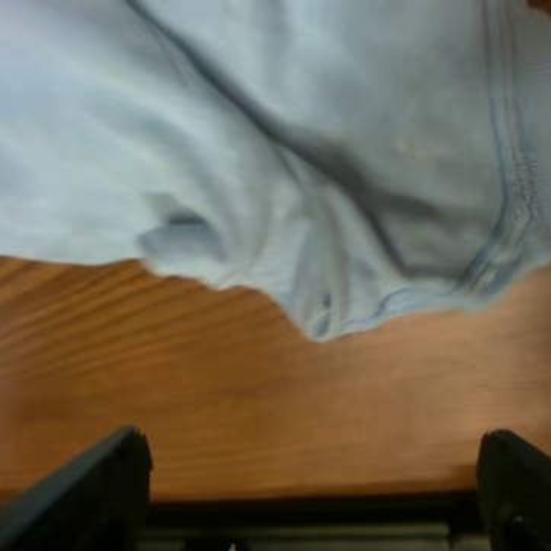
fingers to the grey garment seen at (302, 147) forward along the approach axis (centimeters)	10.4
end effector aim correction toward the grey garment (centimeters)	left: 0.4; up: 3.9
